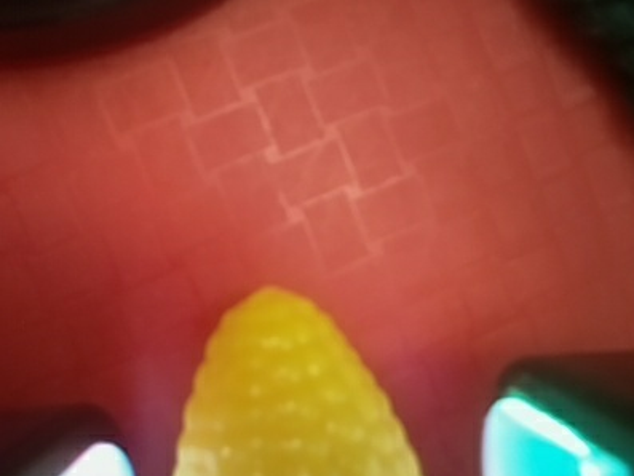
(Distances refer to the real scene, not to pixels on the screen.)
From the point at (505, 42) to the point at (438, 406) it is 5.1 cm.
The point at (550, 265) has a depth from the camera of 7.4 cm.
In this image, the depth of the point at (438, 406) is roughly 7.0 cm.
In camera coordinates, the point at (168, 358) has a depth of 6.5 cm.
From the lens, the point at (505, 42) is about 7.2 cm away.
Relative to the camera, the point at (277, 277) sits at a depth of 6.7 cm.
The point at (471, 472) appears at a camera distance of 7.1 cm.
